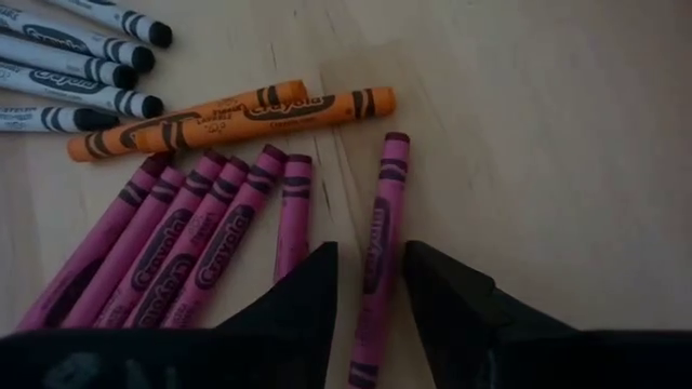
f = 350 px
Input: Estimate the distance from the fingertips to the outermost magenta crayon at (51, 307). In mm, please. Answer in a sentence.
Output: The outermost magenta crayon at (51, 307) sits 107 mm from the gripper's fingertips.
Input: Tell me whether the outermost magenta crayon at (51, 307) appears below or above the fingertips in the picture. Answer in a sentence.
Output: In the picture, the outermost magenta crayon at (51, 307) is below the fingertips.
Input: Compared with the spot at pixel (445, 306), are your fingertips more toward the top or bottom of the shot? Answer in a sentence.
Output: The fingertips are nearer the top of the shot than the spot at pixel (445, 306).
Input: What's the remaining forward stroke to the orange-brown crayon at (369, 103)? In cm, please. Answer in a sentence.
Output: To be level with the orange-brown crayon at (369, 103), the gripper must still advance 2.0 cm.
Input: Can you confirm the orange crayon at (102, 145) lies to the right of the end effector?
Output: No.
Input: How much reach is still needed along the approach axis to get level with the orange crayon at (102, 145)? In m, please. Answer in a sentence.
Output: In the gripper's forward direction, the gap from the tips to the orange crayon at (102, 145) measures 0.020 m.
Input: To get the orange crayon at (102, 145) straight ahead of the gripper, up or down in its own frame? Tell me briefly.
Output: Move up.
